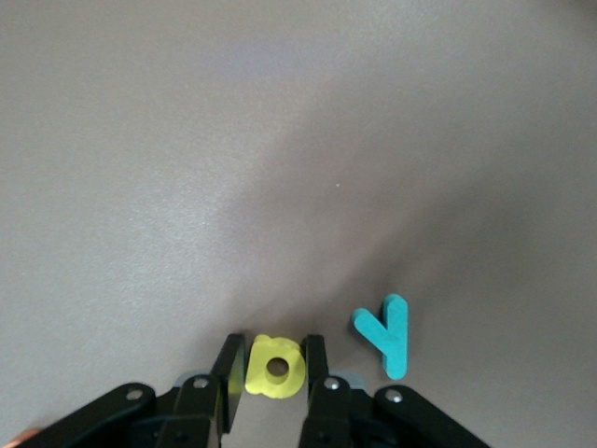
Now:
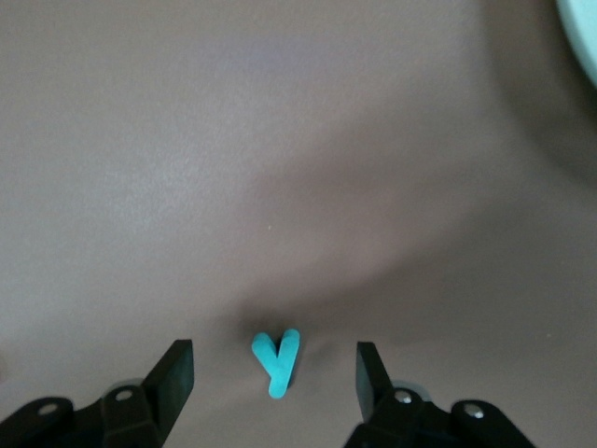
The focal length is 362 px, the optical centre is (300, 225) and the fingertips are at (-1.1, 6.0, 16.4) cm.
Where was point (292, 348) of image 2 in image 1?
[402, 314]
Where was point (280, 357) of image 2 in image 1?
[389, 328]
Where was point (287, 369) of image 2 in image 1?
[402, 340]
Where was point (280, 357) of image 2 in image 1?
[390, 329]
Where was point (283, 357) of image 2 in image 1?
[393, 327]
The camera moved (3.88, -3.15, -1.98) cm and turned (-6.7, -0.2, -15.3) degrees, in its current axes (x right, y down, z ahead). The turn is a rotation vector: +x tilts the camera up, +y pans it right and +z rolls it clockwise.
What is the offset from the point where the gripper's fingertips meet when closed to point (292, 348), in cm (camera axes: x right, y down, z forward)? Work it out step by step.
In image 1: (402, 314)
Lens distortion: small
Without the rotation = (402, 314) rotated by (6.7, 0.2, 15.3) degrees = (380, 294)
Shift in x = 380 - 292 = 88 px
Pixels from centre = 380 - 300 = 80 px
Depth = (focal length * move right - pixels from centre * move ahead) / shift = (362 * 3.88 - 80 * (-1.98)) / 88 = (1404.56 - (-158.4)) / 88 = 1562.96 / 88 = 17.8 cm
Right of the camera = (x - centre x) * depth / focal length = (292 - 300) * 17.8 / 362 = -0.4 cm
Down from the camera = (y - centre y) * depth / focal length = (348 - 225) * 17.8 / 362 = 6.0 cm
Offset = (right, down, depth) - fingertips = (-0.4, 6.0, 17.8) - (-1.1, 6.0, 16.4) = (0.7, 0.0, 1.4) cm
Between the fingers? maybe
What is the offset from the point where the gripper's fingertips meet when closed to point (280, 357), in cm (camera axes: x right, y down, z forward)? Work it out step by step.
In image 1: (389, 328)
Lens distortion: small
Without the rotation = (389, 328) rotated by (6.7, 0.2, 15.3) degrees = (364, 303)
Shift in x = 364 - 280 = 84 px
Pixels from centre = 364 - 300 = 64 px
Depth = (focal length * move right - pixels from centre * move ahead) / shift = (362 * 3.88 - 64 * (-1.98)) / 84 = (1404.56 - (-126.72)) / 84 = 1531.28 / 84 = 18.2 cm
Right of the camera = (x - centre x) * depth / focal length = (280 - 300) * 18.2 / 362 = -1.0 cm
Down from the camera = (y - centre y) * depth / focal length = (357 - 225) * 18.2 / 362 = 6.6 cm
Offset = (right, down, depth) - fingertips = (-1.0, 6.6, 18.2) - (-1.1, 6.0, 16.4) = (0.1, 0.6, 1.8) cm
Between the fingers? no
